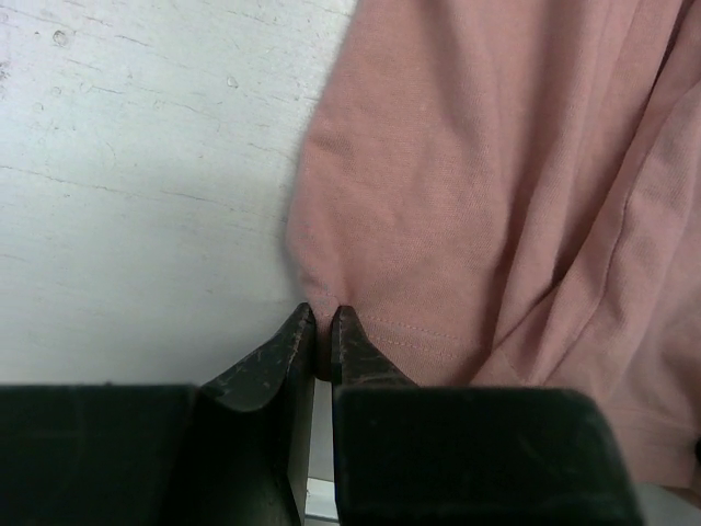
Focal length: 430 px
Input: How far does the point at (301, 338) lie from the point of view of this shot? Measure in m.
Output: The point at (301, 338) sits about 0.111 m away.
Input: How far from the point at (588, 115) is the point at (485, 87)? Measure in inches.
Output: It comes to 1.4 in.
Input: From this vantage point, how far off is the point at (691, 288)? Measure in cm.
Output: About 15.2 cm.
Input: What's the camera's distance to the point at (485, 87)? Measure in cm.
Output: Its depth is about 13.1 cm.
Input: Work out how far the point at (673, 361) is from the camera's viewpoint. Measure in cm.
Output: Looks like 15.7 cm.
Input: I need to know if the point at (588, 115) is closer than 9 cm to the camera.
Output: nope
